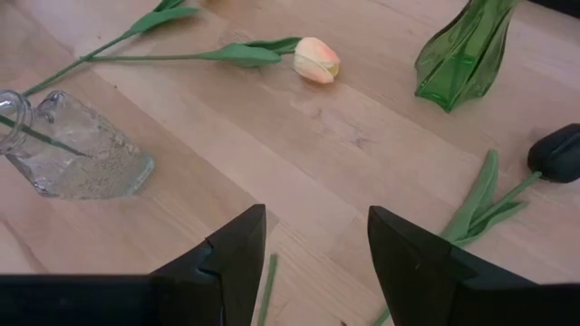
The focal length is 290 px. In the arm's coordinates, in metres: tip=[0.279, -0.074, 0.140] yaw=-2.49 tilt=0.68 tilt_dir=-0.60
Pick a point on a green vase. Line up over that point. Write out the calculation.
Green vase: pixel (467, 45)
Spot straight below the gripper: (346, 232)
Error right in the image ≈ 0.095 m
Error up in the image ≈ 0.128 m
Image right, in the arm's axes = (cos(yaw), sin(yaw)) = (cos(-2.49), sin(-2.49)) = (-0.795, -0.606)
Image up, in the arm's axes = (-sin(yaw), cos(yaw)) = (0.606, -0.795)
Move = error right × image right + error up × image up = 0.095 × (-0.795, -0.606) + 0.128 × (0.606, -0.795) = (0.002, -0.159) m
New position = tip + move = (0.279, -0.074) + (0.002, -0.159) = (0.281, -0.233) m
Length of the move = √(0.002² + (-0.159)²) = 0.159 m
Already lined up (within 0.02 m)? 0.159 ≥ 0.02, so no
